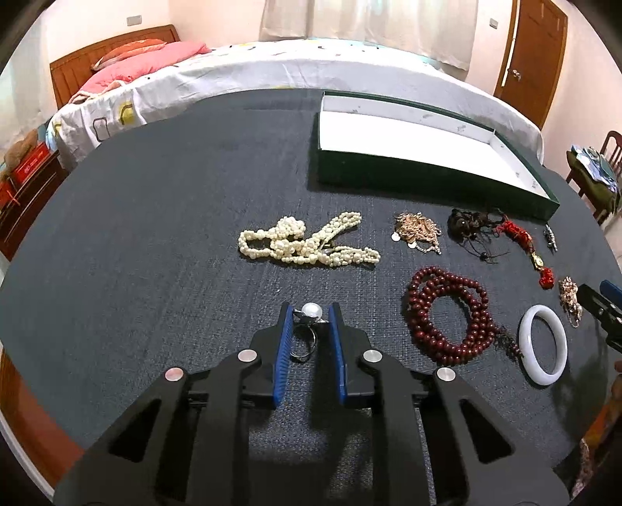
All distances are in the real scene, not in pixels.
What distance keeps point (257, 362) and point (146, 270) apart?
135mm

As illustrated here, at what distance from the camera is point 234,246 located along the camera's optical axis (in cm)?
16.7

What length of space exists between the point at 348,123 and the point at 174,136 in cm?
26.4

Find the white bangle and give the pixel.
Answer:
[544, 350]

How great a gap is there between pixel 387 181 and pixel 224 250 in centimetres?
15.1

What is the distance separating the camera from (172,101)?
1.700 feet

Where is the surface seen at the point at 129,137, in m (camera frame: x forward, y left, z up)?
(0.320, 0.349, 0.219)

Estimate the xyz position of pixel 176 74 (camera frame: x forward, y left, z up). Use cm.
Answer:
(47.7, 39.8, 52.2)

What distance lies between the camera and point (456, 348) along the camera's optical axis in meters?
0.115

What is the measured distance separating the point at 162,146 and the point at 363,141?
0.280 m

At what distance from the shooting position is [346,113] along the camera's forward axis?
0.333 metres

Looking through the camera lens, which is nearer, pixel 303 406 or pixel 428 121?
pixel 303 406

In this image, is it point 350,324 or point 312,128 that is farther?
point 312,128

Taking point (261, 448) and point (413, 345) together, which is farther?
point (413, 345)

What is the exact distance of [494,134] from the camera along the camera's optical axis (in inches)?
12.26

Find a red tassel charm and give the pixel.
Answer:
(525, 241)

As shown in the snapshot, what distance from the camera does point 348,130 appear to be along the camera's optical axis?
29.0 cm

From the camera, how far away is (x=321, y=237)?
16.5cm

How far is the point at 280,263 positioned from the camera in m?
0.160

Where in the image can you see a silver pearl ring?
[308,322]

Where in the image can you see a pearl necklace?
(307,245)
